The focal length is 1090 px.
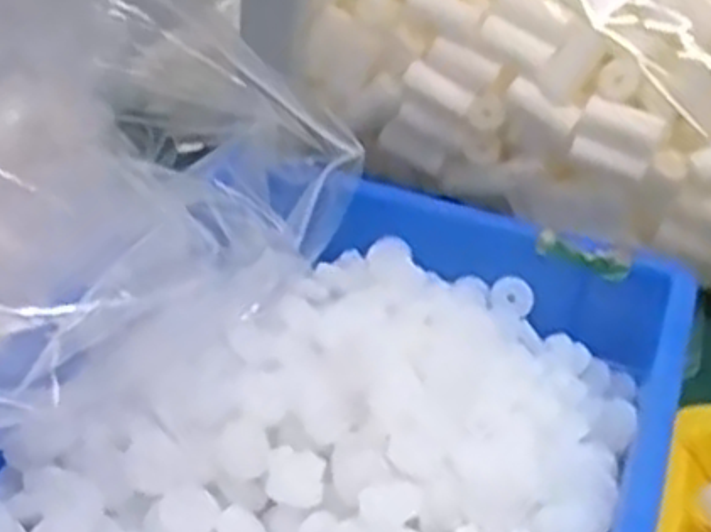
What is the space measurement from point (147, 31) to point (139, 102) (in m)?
0.033

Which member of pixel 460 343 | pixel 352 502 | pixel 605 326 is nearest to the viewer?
pixel 352 502

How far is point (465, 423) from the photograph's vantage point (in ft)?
1.353

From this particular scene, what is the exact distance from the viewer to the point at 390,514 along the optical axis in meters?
0.381

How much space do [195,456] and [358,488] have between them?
61mm

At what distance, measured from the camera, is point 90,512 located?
388 millimetres

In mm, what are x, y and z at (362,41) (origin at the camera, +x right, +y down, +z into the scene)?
(4, -125, 600)

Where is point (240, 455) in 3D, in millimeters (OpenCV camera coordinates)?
(-42, 69, 405)

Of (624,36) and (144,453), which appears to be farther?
(624,36)

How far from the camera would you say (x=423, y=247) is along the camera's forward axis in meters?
0.560

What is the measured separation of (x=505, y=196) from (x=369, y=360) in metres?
0.215

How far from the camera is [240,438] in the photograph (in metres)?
0.405

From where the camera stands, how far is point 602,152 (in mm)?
571

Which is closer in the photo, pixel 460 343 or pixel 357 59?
pixel 460 343

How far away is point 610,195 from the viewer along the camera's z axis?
0.583 m

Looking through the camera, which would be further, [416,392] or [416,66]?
[416,66]

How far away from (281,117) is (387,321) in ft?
0.412

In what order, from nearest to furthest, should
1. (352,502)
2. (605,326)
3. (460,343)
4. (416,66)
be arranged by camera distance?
(352,502), (460,343), (605,326), (416,66)

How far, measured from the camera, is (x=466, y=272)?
0.554 m

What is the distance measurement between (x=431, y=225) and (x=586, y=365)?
0.105 meters

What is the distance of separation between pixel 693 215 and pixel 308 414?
0.846 feet

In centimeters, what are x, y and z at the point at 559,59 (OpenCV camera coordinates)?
(10.6, -10.7, 56.3)

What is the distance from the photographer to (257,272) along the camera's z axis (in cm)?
46.1
